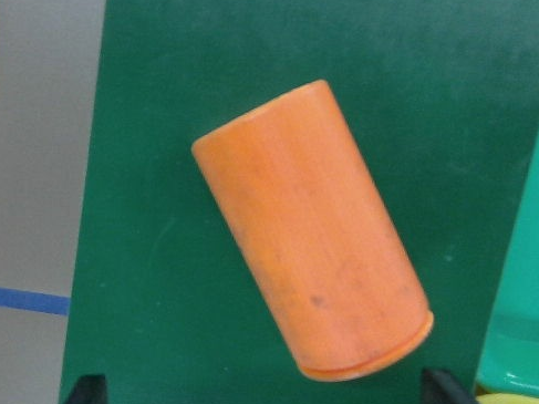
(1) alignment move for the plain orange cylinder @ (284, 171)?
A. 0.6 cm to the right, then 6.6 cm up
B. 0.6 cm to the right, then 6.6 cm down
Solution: A
